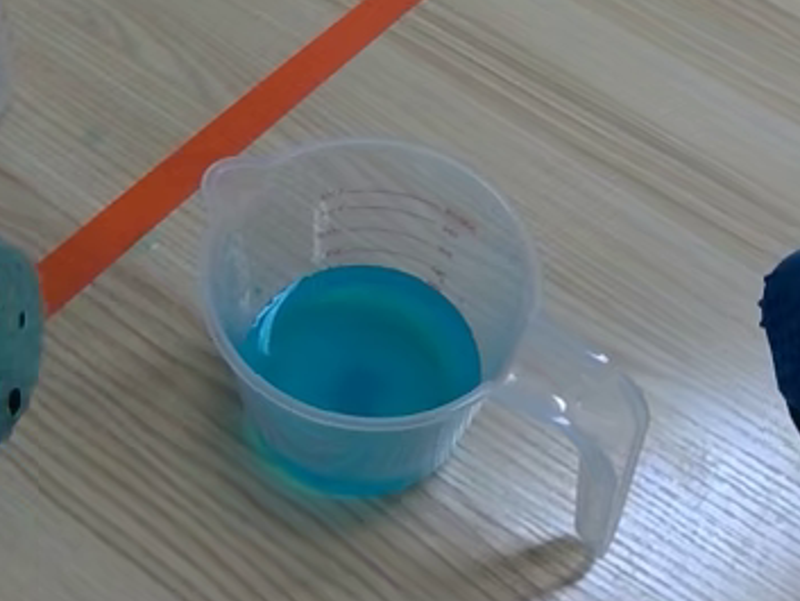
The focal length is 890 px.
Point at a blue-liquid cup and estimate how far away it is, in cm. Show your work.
Location: (304, 212)
Edge pixels: (380, 492), (458, 164)
Size in the image = sqrt((458 - 380)^2 + (492 - 164)^2) = 337 px
True size: about 10.6 cm
Depth = focal length * true size / size in the image = 890 * 10.6 / 337 = 28.0 cm
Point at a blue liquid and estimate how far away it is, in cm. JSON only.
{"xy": [354, 341], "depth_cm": 31.0}
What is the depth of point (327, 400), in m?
0.298
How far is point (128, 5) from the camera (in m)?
0.401
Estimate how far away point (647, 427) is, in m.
0.318
